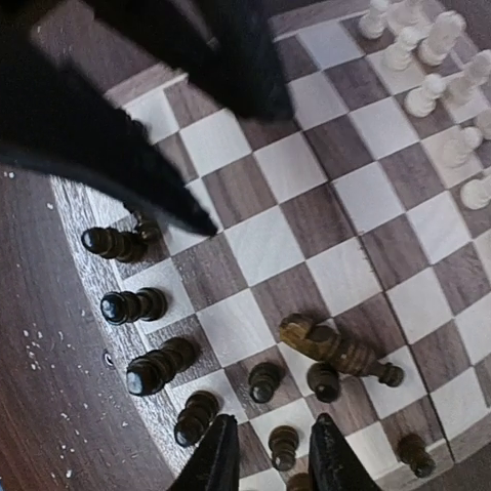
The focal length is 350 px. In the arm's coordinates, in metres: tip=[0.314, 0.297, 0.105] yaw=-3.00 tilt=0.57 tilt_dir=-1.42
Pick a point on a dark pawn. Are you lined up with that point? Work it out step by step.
Dark pawn: pixel (198, 413)
Going straight down, the gripper lands at: (274, 389)
Offset right in the image ≈ -0.033 m
Offset up in the image ≈ -0.011 m
Image right, in the arm's axes = (cos(yaw), sin(yaw)) = (cos(-3.00), sin(-3.00)) = (-0.990, -0.141)
Image up, in the arm's axes = (-sin(yaw), cos(yaw)) = (0.141, -0.990)
Move = offset right × image right + offset up × image up = -0.033 × (-0.990, -0.141) + (-0.011) × (0.141, -0.990) = (0.031, 0.016) m
New position = tip + move = (0.314, 0.297) + (0.031, 0.016) = (0.345, 0.313) m
Distance to move = √(0.031² + 0.016²) = 0.035 m
Lined up (within 0.02 m)? 0.035 ≥ 0.02, so no
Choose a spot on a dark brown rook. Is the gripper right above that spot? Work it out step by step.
Dark brown rook: pixel (146, 305)
Going straight down, the gripper lands at: (274, 389)
Offset right in the image ≈ -0.058 m
Offset up in the image ≈ 0.035 m
Image right, in the arm's axes = (cos(yaw), sin(yaw)) = (cos(-3.00), sin(-3.00)) = (-0.990, -0.141)
Image up, in the arm's axes = (-sin(yaw), cos(yaw)) = (0.141, -0.990)
Move = offset right × image right + offset up × image up = -0.058 × (-0.990, -0.141) + 0.035 × (0.141, -0.990) = (0.062, -0.026) m
New position = tip + move = (0.314, 0.297) + (0.062, -0.026) = (0.376, 0.271) m
Distance to move = √(0.062² + (-0.026)²) = 0.067 m
Lined up (within 0.02 m)? 0.067 ≥ 0.02, so no
